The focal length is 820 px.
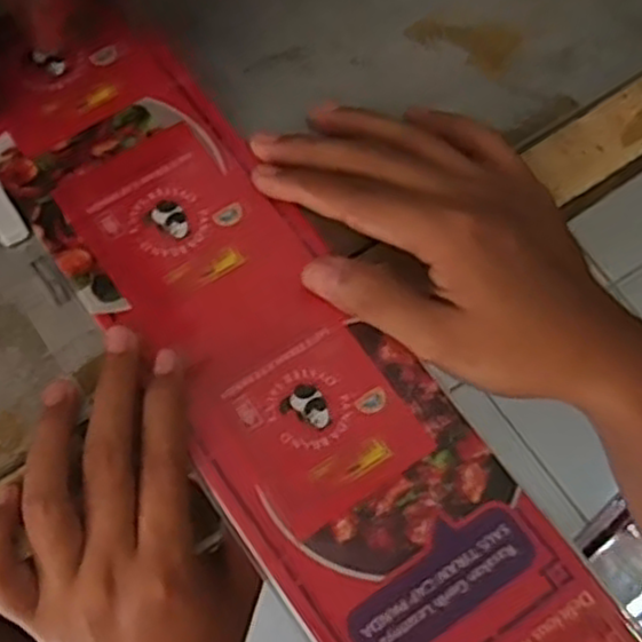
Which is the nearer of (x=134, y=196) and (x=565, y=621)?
(x=565, y=621)

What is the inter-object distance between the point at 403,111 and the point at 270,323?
0.423ft

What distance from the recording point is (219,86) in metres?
0.409

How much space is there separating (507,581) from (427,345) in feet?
0.331

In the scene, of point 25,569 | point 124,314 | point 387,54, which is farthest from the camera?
point 387,54

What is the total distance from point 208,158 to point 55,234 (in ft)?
0.258

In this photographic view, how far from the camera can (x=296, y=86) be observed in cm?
41.5

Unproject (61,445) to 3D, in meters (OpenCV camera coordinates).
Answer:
(-0.103, 0.049, 0.318)

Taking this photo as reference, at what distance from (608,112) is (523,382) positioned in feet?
0.531

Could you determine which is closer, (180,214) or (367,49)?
(180,214)

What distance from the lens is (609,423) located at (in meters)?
0.365

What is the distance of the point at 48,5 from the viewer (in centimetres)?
32.3

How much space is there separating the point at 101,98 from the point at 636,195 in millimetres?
1572

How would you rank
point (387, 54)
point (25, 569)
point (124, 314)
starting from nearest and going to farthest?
1. point (25, 569)
2. point (124, 314)
3. point (387, 54)

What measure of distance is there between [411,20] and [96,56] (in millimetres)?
158

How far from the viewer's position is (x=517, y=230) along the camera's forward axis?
14.03 inches

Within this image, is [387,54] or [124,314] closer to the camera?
[124,314]

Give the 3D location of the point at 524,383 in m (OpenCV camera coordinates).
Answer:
(0.086, 0.027, 0.352)

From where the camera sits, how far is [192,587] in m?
0.322

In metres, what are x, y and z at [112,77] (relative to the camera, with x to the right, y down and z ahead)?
(-0.101, -0.117, 0.404)

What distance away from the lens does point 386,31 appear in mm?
430

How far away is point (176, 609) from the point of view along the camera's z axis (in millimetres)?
314

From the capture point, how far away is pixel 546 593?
1.053 feet
